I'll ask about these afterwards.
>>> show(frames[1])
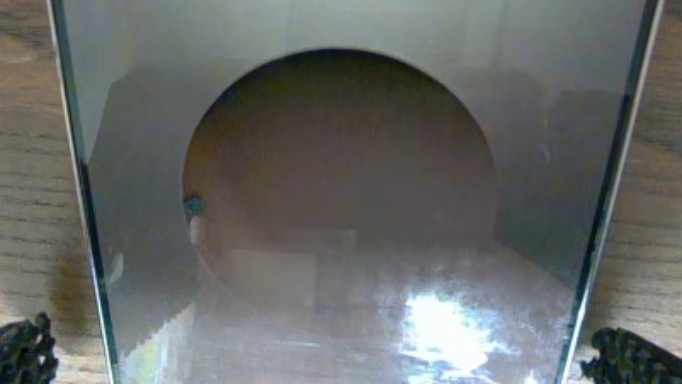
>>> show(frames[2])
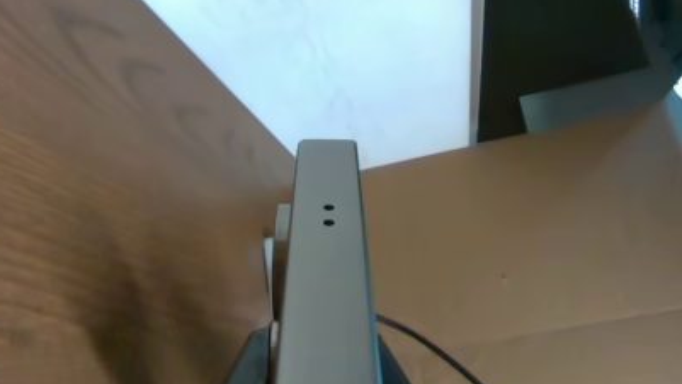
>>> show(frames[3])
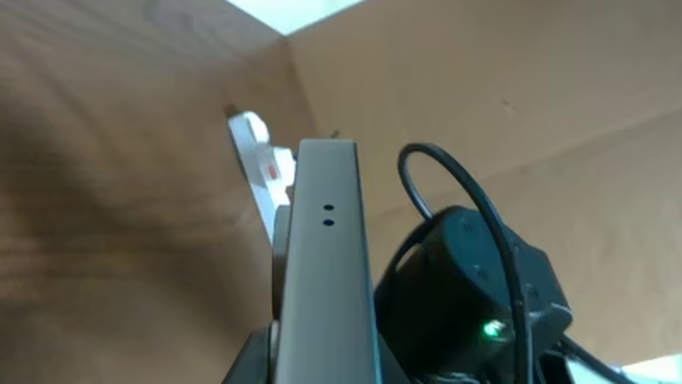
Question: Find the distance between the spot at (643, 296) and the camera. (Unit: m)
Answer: 0.959

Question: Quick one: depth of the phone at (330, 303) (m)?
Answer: 0.087

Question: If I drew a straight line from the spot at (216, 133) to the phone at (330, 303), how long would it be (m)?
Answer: 0.614

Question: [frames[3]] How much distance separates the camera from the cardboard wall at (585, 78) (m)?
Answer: 0.965

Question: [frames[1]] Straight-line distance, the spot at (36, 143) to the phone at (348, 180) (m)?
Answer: 0.050

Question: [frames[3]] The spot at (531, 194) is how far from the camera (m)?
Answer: 1.003

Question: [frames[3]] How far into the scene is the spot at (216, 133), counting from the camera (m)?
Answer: 0.675

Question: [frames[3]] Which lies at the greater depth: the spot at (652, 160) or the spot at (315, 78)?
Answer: spot at (315, 78)

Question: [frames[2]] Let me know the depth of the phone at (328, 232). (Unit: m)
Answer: 0.102

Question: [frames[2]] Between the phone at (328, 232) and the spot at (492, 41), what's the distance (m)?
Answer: 0.869

